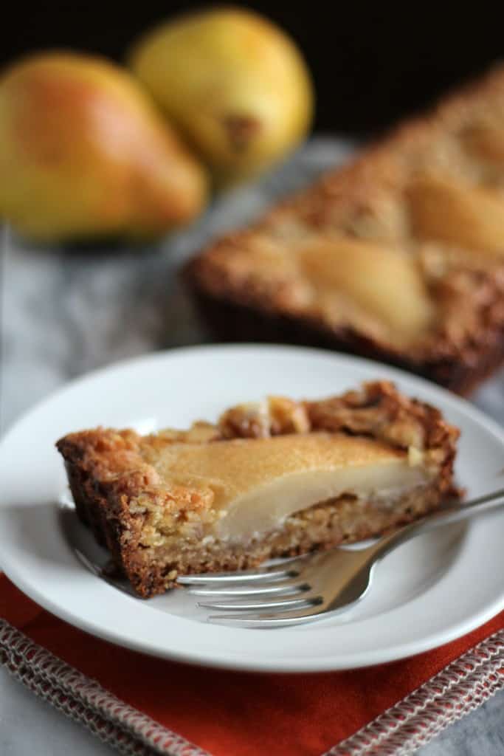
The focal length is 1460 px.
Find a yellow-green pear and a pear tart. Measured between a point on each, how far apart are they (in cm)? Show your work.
Yellow-green pear: pixel (228, 88), depth: about 59.4 cm
Pear tart: pixel (259, 481), depth: about 39.7 cm
Gap in the image plane: about 14.7 cm
Depth gap = 59.4 - 39.7 = 19.7 cm
Straight-line distance = sqrt(gap in the image plane^2 + depth gap^2) = sqrt(14.7^2 + 19.7^2) = 24.6 cm
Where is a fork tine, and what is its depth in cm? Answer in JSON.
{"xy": [263, 605], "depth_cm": 38.0}
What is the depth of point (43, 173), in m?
0.57
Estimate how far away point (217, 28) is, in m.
0.61
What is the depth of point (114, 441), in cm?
40.5
